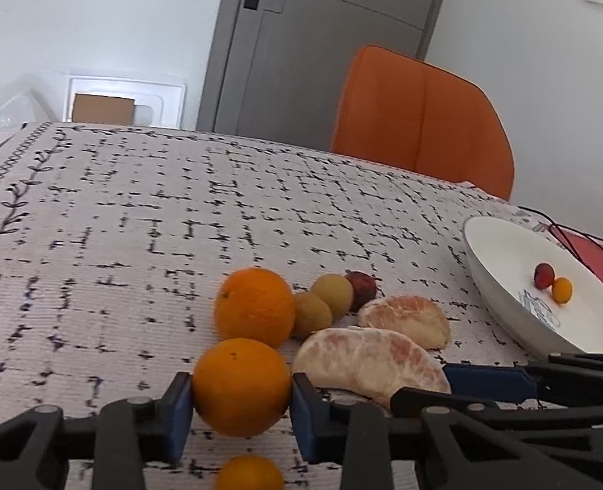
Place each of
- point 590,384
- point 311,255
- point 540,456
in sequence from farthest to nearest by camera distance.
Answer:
point 311,255 → point 590,384 → point 540,456

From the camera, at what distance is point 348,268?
298 mm

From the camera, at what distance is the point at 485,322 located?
0.977 feet

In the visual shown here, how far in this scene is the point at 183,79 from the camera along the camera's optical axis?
5.043 feet

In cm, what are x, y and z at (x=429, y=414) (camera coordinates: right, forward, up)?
(3.3, 9.5, -4.0)

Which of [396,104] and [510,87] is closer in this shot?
[396,104]

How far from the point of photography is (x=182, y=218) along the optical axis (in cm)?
29.5

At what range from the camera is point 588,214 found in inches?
37.37

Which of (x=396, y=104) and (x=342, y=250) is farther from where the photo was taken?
(x=396, y=104)

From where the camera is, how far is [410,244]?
362 mm

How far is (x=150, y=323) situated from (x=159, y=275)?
3.9cm

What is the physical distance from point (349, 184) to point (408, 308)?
0.706 feet

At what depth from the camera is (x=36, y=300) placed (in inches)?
7.33

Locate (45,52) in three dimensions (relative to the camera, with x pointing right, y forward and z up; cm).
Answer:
(-95.6, 130.0, 78.4)

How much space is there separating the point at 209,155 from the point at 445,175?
2.103 feet

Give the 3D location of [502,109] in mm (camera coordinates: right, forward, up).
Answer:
(697, 1282, 469)

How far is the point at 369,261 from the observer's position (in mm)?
316

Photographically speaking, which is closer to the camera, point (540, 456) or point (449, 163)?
point (540, 456)

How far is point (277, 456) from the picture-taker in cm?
16.2

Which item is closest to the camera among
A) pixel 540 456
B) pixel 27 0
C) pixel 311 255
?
pixel 540 456

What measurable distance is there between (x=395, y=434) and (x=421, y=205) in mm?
388

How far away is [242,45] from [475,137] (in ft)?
3.359

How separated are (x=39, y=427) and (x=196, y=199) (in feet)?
0.888
